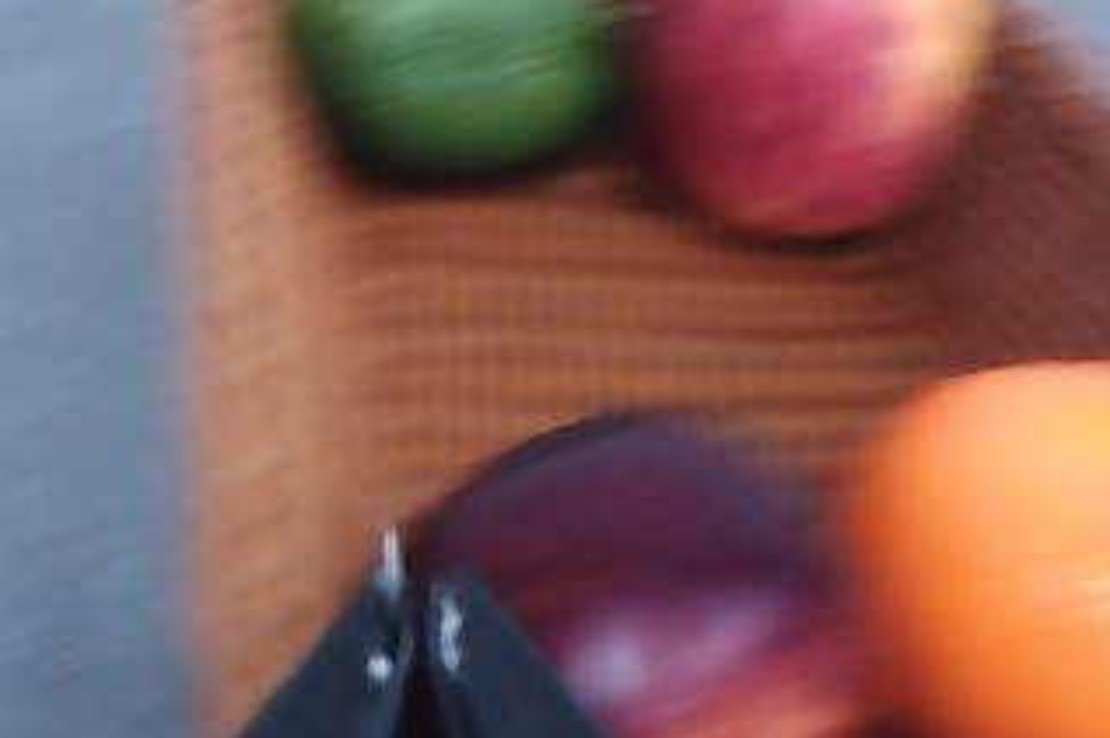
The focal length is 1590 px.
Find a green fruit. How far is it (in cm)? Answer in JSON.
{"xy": [453, 43], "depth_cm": 33.9}
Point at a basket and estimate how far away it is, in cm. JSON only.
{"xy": [376, 334], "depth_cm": 32.0}
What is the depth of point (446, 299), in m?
0.335
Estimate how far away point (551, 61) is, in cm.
34.8
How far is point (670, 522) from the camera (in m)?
0.202
